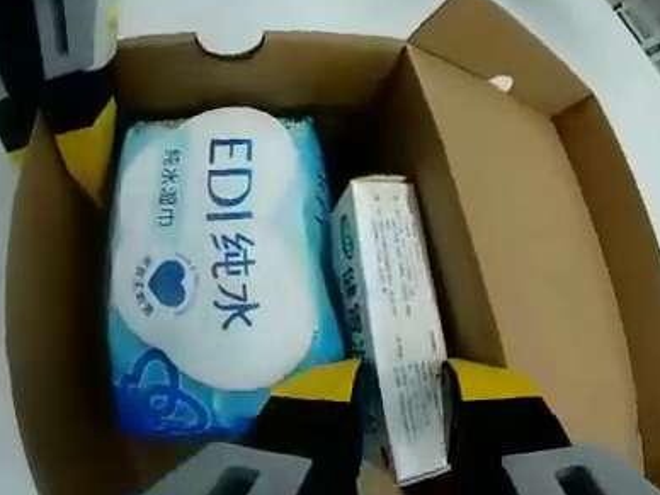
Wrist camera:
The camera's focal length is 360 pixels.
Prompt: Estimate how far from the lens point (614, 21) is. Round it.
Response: Approx. 20 in.

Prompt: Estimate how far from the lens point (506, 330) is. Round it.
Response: Approx. 4 in.

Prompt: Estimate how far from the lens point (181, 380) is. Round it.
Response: Approx. 4 in.

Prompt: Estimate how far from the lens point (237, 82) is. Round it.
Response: Approx. 5 in.

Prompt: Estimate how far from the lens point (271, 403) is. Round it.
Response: Approx. 3 in.

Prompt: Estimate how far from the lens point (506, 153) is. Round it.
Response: Approx. 6 in.

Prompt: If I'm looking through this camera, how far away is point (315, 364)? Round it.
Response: Approx. 5 in.

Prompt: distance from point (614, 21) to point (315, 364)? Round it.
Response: Approx. 38 in.

